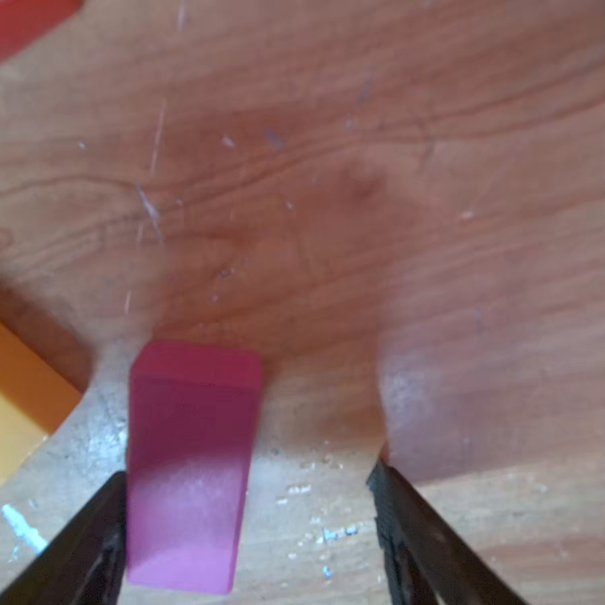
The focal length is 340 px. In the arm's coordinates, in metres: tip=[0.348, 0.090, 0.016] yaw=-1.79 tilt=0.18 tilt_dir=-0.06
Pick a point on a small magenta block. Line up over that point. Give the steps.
Small magenta block: pixel (190, 461)
Going straight down, the gripper lands at: (257, 475)
Offset right in the image ≈ -0.015 m
Offset up in the image ≈ 0.018 m
Image right, in the arm's axes = (cos(yaw), sin(yaw)) = (cos(-1.79), sin(-1.79)) = (-0.217, -0.976)
Image up, in the arm's axes = (-sin(yaw), cos(yaw)) = (0.976, -0.217)
Move = offset right × image right + offset up × image up = -0.015 × (-0.217, -0.976) + 0.018 × (0.976, -0.217) = (0.021, 0.011) m
New position = tip + move = (0.348, 0.090) + (0.021, 0.011) = (0.369, 0.101) m
Length of the move = √(0.021² + 0.011²) = 0.024 m
Already lined up (within 0.02 m)? 0.024 ≥ 0.02, so no
